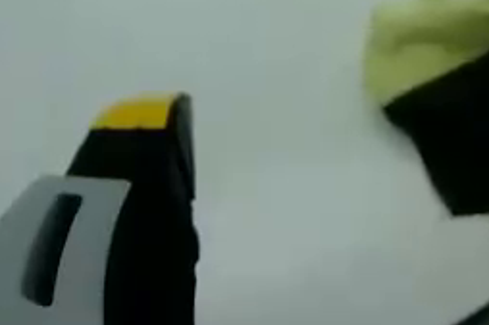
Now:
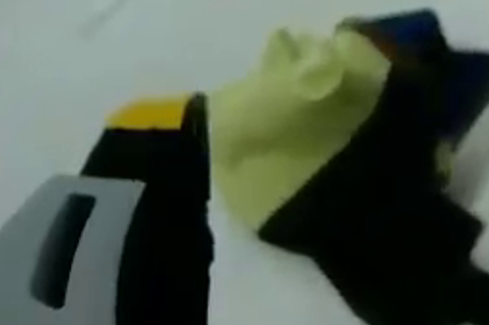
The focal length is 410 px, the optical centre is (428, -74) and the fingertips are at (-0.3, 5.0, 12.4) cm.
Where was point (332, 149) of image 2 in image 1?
[474, 54]
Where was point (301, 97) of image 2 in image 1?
[476, 9]
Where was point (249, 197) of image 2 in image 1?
[392, 76]
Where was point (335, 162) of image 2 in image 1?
[472, 64]
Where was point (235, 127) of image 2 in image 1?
[405, 23]
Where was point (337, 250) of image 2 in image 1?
[435, 136]
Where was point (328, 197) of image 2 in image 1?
[454, 89]
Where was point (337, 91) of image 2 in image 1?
out of view
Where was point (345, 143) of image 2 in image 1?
[484, 52]
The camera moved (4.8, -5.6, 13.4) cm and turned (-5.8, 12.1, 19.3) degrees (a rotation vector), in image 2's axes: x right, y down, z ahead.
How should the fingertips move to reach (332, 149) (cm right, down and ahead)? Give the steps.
In image 1: (474, 54)
Lens distortion: too large to triangulate
Depth ≈ 18.7 cm
Right of the camera ≈ -5.0 cm
Down from the camera ≈ 11.7 cm
Offset = (right, down, depth) - fingertips = (-5.0, 11.7, 18.7) - (-0.3, 5.0, 12.4) = (-4.7, 6.7, 6.3) cm
Between the fingers? no
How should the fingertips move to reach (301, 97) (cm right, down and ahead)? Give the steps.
In image 1: (476, 9)
Lens distortion: too large to triangulate
Depth ≈ 17.9 cm
Right of the camera ≈ -6.1 cm
Down from the camera ≈ 8.3 cm
Offset = (right, down, depth) - fingertips = (-6.1, 8.3, 17.9) - (-0.3, 5.0, 12.4) = (-5.8, 3.3, 5.5) cm
Between the fingers? no
